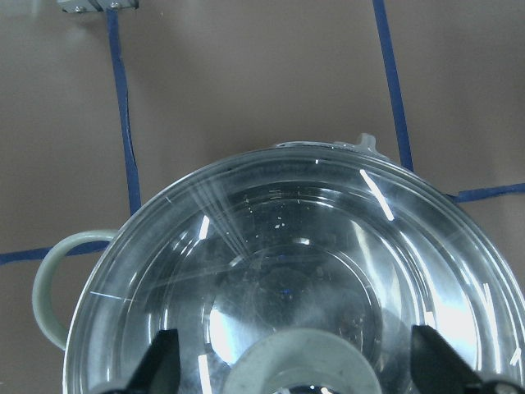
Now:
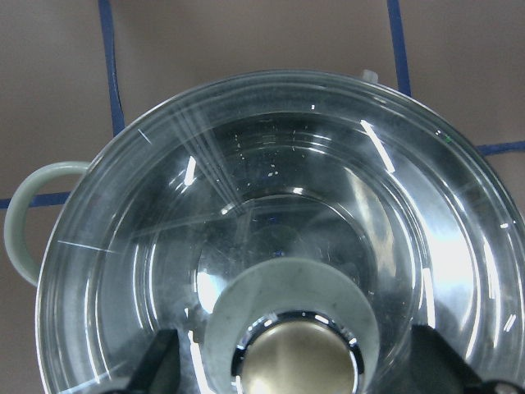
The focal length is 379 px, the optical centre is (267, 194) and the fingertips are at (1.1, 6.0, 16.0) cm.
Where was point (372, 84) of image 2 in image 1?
[369, 157]
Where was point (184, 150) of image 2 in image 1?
[201, 212]
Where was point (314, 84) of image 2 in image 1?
[316, 158]
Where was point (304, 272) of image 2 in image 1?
[312, 341]
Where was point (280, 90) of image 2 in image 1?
[286, 163]
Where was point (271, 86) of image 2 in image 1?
[278, 160]
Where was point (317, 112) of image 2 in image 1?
[321, 180]
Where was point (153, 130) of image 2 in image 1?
[175, 198]
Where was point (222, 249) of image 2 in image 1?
[233, 299]
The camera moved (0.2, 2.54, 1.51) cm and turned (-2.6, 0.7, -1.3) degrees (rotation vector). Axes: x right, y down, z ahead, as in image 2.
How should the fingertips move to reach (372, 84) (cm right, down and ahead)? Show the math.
Same point in image 1: (369, 157)
Lens distortion: small
Corrected for the turn = (369, 157) rotated by (2.6, -0.7, 1.3) degrees = (366, 142)
Parallax in y = 142 - 84 = 58 px
Pixels from centre = 142 - 194 = -52 px
Depth = (focal length * move down - pixels from centre * move ahead) / parallax = (379 * 2.54 - (-52) * 1.51) / 58 = (962.66 - (-78.52)) / 58 = 1041.18 / 58 = 18.0 cm
Right of the camera = (x - centre x) * depth / focal length = (372 - 267) * 18.0 / 379 = 5.0 cm
Down from the camera = (y - centre y) * depth / focal length = (84 - 194) * 18.0 / 379 = -5.2 cm
Offset = (right, down, depth) - fingertips = (5.0, -5.2, 18.0) - (1.1, 6.0, 16.0) = (3.9, -11.2, 2.0) cm
Between the fingers? no
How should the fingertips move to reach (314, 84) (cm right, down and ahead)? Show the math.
Same point in image 1: (316, 158)
Lens distortion: small
Corrected for the turn = (316, 158) rotated by (2.6, -0.7, 1.3) degrees = (313, 142)
Parallax in y = 142 - 84 = 58 px
Pixels from centre = 142 - 194 = -52 px
Depth = (focal length * move down - pixels from centre * move ahead) / parallax = (379 * 2.54 - (-52) * 1.51) / 58 = (962.66 - (-78.52)) / 58 = 1041.18 / 58 = 18.0 cm
Right of the camera = (x - centre x) * depth / focal length = (314 - 267) * 18.0 / 379 = 2.2 cm
Down from the camera = (y - centre y) * depth / focal length = (84 - 194) * 18.0 / 379 = -5.2 cm
Offset = (right, down, depth) - fingertips = (2.2, -5.2, 18.0) - (1.1, 6.0, 16.0) = (1.1, -11.2, 2.0) cm
Between the fingers? no
